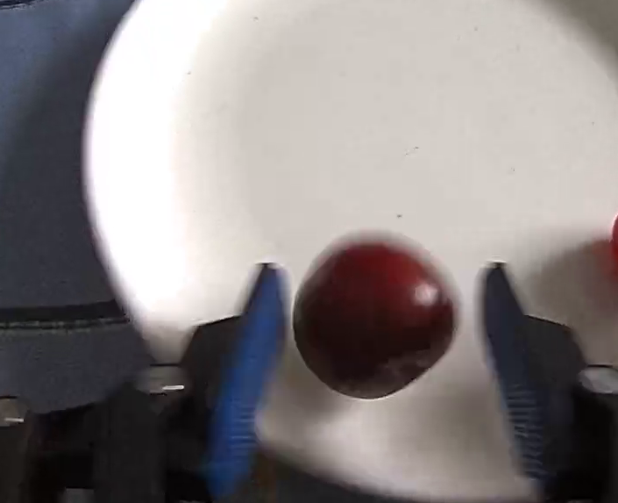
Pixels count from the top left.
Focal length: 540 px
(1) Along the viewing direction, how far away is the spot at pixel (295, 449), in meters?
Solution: About 0.122 meters
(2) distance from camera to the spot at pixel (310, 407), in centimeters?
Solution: About 13.6 centimeters
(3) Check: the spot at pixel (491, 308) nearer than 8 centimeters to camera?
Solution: No
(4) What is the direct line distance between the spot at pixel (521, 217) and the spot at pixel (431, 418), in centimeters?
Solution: About 8.1 centimeters
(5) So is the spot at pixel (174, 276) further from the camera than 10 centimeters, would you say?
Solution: Yes
